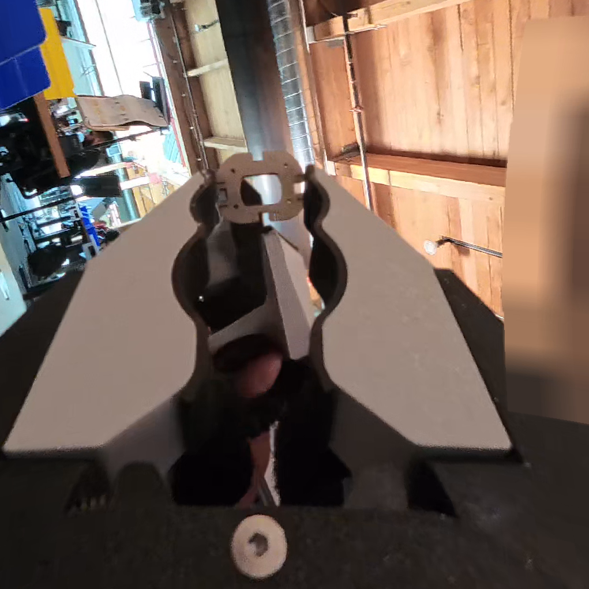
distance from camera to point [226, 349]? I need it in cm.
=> It's 19.6 cm away.
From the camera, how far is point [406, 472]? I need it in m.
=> Point [406, 472] sits about 0.069 m away.
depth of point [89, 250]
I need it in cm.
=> Point [89, 250] sits about 453.9 cm away.
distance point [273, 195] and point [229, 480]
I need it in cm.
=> Around 319.5 cm, point to point.
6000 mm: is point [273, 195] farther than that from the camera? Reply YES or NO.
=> NO.
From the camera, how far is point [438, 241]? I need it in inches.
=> 153.7 in, roughly.
